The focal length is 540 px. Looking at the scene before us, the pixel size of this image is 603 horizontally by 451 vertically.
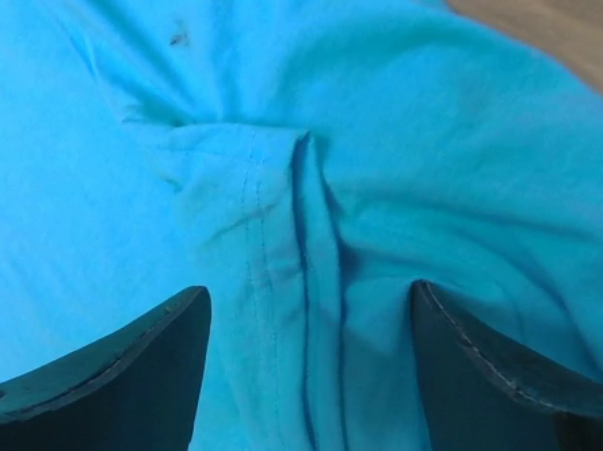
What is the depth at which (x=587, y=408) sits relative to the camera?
62mm

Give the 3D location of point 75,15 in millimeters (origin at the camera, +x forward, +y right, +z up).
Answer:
(201, -83, 78)

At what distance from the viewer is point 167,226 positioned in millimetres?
211

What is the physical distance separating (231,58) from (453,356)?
4.77 inches

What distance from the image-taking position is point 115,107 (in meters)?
0.195

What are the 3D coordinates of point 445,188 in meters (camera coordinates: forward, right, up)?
(0.144, 0.039, 0.010)

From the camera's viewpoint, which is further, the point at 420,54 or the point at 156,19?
the point at 156,19

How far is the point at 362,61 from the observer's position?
15.4 cm

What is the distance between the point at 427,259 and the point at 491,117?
0.043 m

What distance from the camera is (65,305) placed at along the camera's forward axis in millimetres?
239

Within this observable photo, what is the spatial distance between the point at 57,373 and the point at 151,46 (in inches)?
5.39

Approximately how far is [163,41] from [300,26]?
0.191 feet

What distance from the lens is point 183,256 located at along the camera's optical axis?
21.0cm

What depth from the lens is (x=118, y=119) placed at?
192 millimetres

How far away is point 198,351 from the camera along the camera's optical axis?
0.136 m

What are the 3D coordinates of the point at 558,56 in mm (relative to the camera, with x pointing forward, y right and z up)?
(149, 74, 49)

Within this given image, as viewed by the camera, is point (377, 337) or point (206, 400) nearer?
point (377, 337)

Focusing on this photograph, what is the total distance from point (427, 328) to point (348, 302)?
0.145 feet

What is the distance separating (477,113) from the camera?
0.141m

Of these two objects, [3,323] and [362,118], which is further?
[3,323]

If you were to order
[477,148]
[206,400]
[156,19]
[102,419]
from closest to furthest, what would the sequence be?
[102,419] → [477,148] → [156,19] → [206,400]

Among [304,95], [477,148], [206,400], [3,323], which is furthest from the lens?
[3,323]

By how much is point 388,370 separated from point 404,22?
0.342ft
